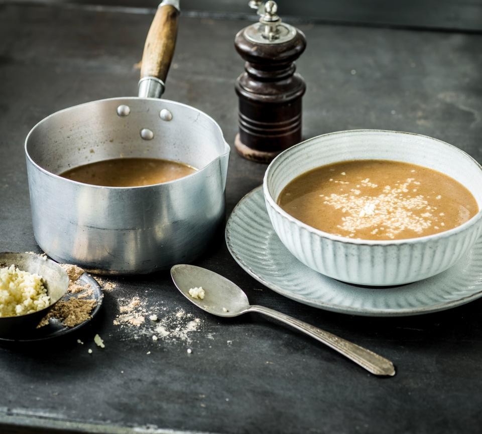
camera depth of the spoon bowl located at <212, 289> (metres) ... 0.789
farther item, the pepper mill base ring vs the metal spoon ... pepper mill base ring
